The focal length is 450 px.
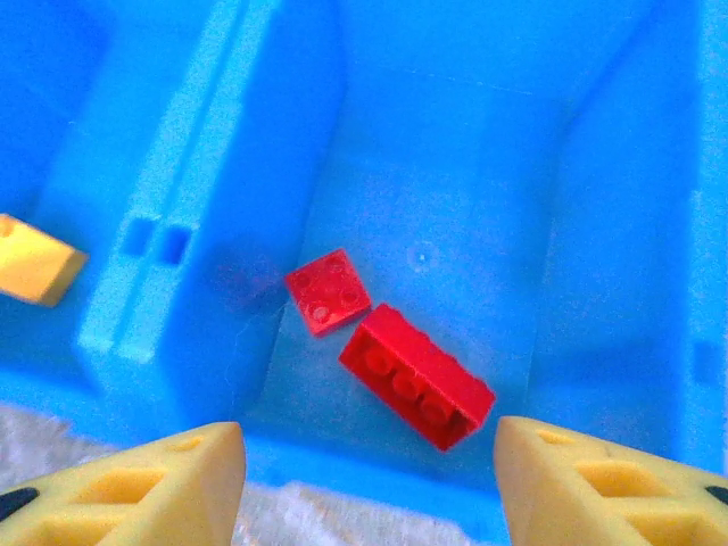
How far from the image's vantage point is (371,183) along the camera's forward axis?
24.3cm

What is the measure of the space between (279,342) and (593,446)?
0.549 feet

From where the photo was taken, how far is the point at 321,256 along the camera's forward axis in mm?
232

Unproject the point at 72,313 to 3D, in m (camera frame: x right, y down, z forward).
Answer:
(-0.153, 0.021, 0.229)

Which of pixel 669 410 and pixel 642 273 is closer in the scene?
pixel 669 410

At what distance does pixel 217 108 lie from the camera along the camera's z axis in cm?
13.3

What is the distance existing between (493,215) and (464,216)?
0.015 meters

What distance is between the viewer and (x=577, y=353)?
17.1cm

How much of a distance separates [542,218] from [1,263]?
26.7 centimetres

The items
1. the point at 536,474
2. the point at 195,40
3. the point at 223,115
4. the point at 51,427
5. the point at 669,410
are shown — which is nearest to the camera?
the point at 536,474

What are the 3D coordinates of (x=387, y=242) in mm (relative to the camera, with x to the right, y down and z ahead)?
(11, -16, 234)

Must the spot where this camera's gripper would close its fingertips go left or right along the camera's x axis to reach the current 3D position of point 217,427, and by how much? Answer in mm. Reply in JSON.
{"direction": "left", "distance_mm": 30}

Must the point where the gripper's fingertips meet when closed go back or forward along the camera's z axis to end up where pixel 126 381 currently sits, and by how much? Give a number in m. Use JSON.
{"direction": "forward", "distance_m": 0.031}

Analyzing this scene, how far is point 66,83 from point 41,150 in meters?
0.044

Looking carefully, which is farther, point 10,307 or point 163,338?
point 10,307

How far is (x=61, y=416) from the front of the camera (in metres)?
0.167

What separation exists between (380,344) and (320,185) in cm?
9.7

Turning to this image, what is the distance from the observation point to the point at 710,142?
0.125 meters

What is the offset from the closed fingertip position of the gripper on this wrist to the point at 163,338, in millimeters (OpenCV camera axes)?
(-54, -18, 23)

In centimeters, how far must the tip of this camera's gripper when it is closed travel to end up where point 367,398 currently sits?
12.3

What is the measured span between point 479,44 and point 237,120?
0.163 meters

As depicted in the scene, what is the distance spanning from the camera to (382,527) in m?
0.203

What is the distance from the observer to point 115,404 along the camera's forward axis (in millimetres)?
137

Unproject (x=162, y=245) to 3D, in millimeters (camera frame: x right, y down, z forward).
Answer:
(-56, -8, 122)

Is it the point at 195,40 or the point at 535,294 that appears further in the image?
the point at 195,40

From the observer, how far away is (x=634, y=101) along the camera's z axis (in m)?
0.172

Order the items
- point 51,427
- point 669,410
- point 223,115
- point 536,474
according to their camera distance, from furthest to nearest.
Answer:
point 51,427 → point 223,115 → point 669,410 → point 536,474
